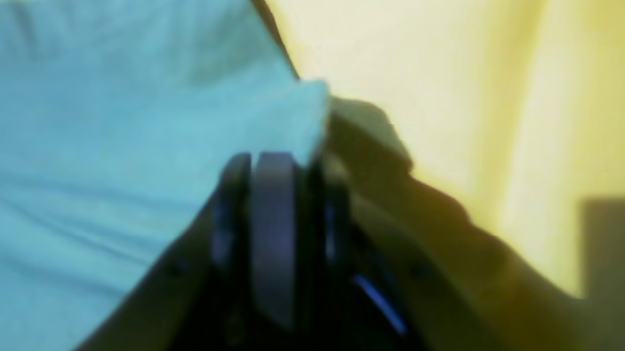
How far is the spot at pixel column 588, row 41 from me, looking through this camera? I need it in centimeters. 14.6 cm
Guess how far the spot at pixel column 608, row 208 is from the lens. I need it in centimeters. 14.0 cm
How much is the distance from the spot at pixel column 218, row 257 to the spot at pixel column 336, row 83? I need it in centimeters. 8.4 cm
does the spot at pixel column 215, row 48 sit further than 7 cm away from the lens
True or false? True
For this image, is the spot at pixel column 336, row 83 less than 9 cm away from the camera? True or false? False
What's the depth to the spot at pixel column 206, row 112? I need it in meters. 0.150 m
